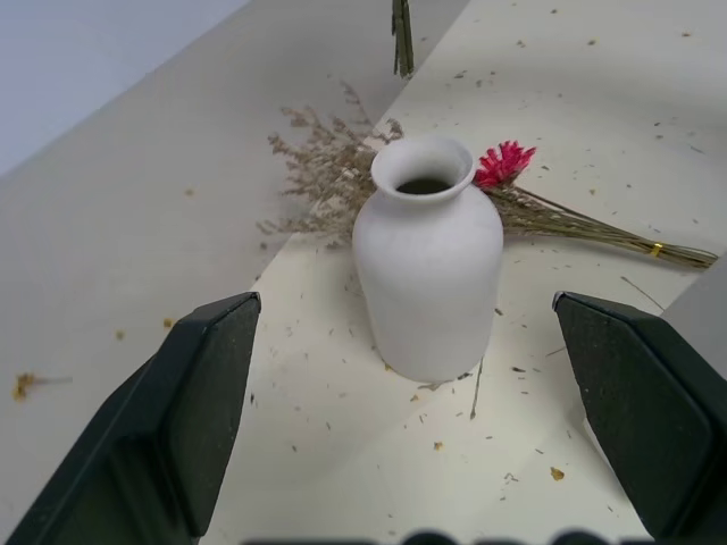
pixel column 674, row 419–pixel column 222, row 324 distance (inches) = 2.9
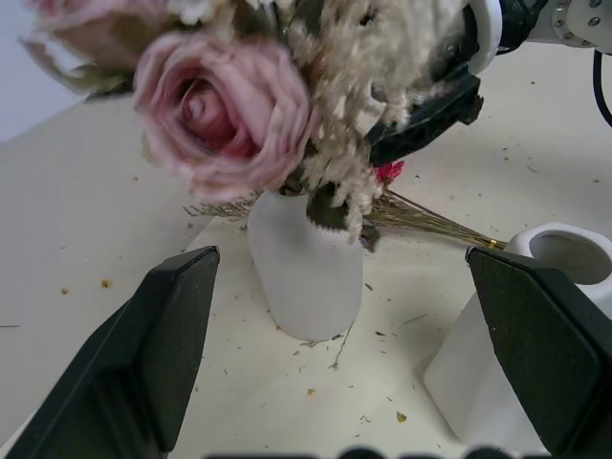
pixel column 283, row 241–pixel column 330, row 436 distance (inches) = 5.1
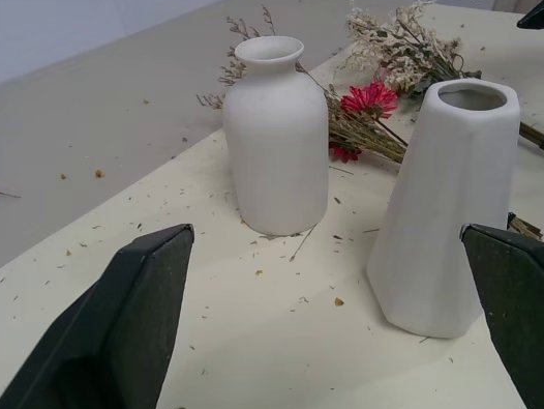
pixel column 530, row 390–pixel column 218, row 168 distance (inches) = 13.3
